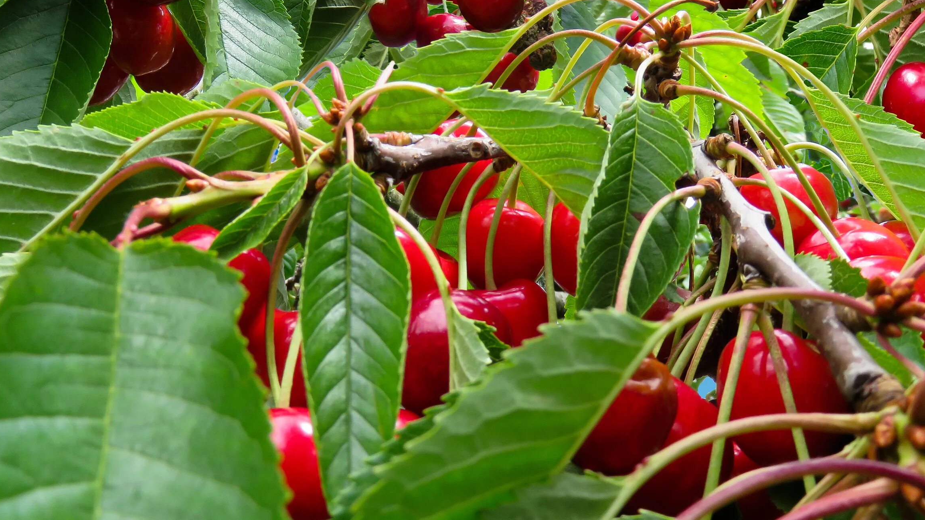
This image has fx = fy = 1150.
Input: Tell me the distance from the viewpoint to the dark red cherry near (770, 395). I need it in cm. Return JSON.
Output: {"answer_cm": 21.6}
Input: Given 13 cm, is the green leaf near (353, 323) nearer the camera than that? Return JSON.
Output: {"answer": false}
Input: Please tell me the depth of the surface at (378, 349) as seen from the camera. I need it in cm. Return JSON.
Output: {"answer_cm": 19.7}
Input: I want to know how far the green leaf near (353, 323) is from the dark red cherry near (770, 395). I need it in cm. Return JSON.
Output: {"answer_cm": 8.0}
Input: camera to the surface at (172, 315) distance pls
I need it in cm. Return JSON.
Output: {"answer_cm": 17.0}
